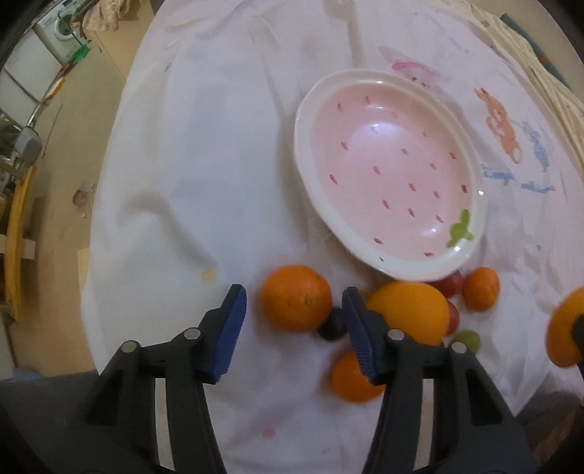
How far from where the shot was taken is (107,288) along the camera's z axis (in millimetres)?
122

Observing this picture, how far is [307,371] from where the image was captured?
0.442ft

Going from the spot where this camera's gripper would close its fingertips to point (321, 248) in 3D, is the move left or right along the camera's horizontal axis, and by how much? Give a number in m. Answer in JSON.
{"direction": "right", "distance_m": 0.020}

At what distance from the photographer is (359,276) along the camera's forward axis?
0.509 feet

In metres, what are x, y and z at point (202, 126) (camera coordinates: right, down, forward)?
(-0.067, -0.078, 0.141)

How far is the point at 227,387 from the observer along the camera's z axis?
0.377 feet

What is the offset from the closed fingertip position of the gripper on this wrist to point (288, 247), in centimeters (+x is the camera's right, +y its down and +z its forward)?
(-0.3, -2.6, 1.9)

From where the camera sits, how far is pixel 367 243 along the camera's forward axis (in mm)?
147

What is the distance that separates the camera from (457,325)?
144 millimetres

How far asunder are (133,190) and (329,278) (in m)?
0.153

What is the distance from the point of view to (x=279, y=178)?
0.511ft

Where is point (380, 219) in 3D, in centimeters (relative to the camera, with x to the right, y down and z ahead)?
(6.9, -1.2, 17.1)

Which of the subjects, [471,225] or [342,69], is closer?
[471,225]

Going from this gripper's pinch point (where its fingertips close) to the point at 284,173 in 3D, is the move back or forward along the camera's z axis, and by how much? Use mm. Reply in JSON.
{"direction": "forward", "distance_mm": 26}

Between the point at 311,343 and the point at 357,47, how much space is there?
0.304 metres

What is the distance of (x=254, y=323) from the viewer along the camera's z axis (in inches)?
5.20

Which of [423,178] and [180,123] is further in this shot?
[423,178]

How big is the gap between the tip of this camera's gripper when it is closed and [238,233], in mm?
50

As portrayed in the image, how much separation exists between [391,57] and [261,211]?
0.899 feet

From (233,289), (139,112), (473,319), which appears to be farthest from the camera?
(473,319)

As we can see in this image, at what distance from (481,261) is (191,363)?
0.261 m

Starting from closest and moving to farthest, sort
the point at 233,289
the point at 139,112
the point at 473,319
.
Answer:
the point at 233,289, the point at 139,112, the point at 473,319

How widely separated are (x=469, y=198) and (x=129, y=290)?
0.303 m

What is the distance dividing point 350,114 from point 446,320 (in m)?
0.187

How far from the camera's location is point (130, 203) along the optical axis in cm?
12.9

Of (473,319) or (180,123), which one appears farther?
(473,319)

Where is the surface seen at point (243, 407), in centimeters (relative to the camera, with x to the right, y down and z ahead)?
(-3.3, 11.6, 11.4)
